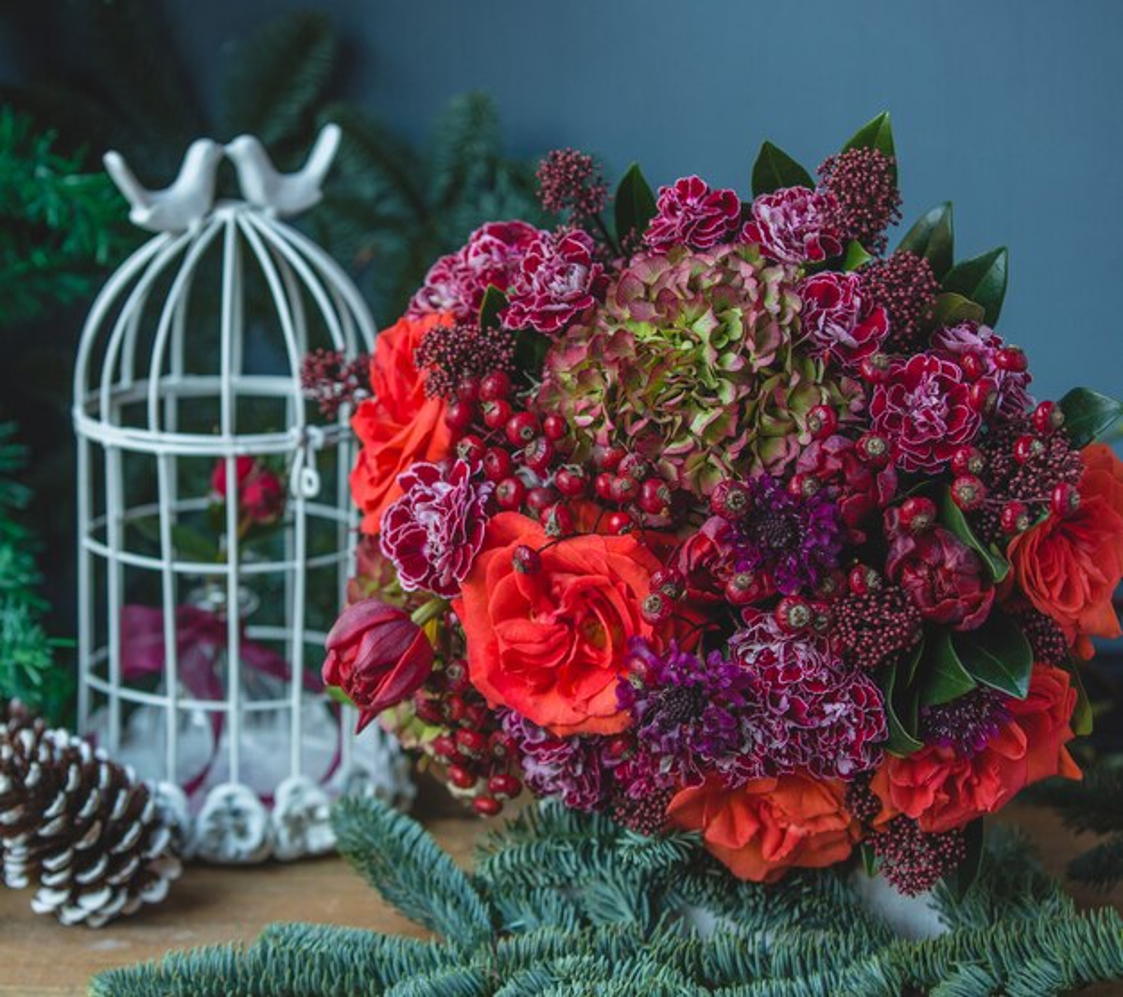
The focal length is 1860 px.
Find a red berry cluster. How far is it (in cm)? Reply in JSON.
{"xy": [469, 739], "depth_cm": 67.2}
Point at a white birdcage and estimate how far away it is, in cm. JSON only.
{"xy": [192, 551], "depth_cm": 82.5}
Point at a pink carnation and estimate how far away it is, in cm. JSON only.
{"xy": [436, 526], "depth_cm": 62.5}
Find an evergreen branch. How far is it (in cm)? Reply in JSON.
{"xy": [411, 870], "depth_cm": 72.9}
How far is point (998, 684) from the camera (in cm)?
59.9
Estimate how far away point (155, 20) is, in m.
0.972
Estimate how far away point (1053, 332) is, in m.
0.919
